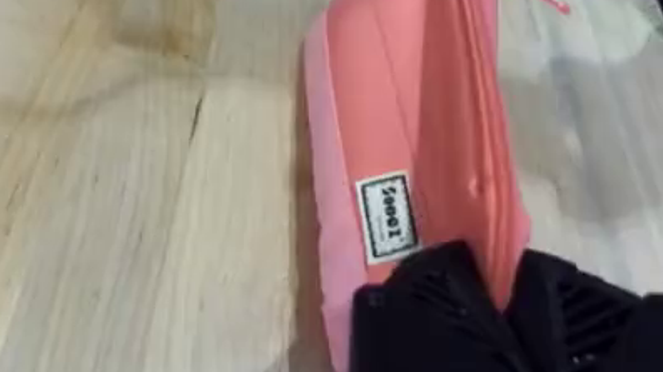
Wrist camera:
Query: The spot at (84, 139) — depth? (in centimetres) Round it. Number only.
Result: 26
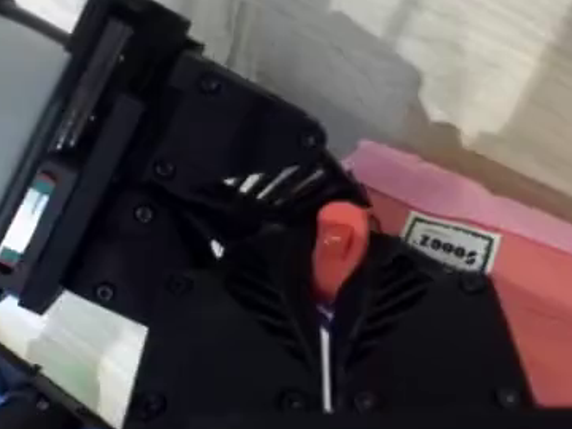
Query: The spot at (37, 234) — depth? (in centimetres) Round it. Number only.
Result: 17
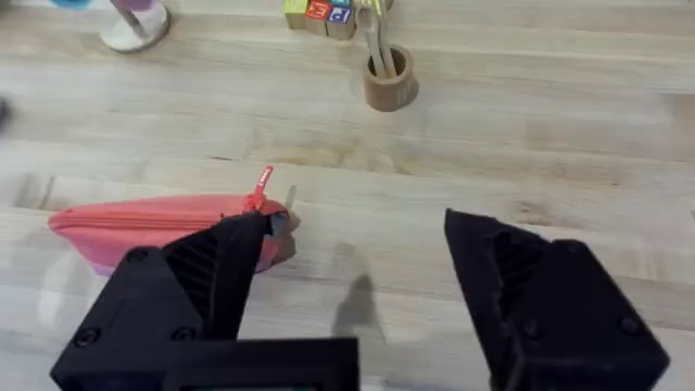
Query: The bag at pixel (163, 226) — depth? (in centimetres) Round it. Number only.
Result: 37
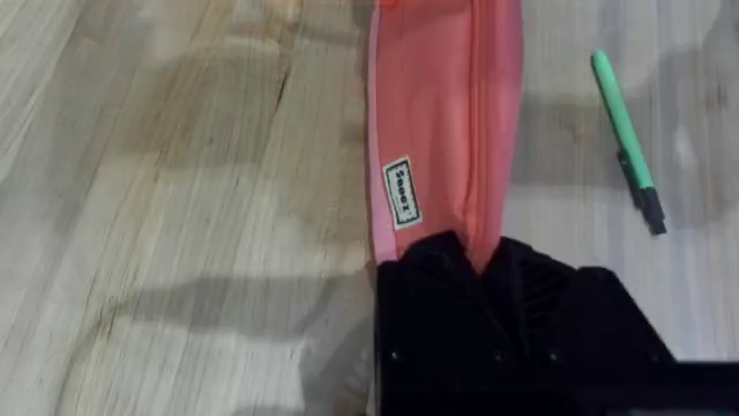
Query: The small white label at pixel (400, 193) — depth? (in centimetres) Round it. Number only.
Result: 22
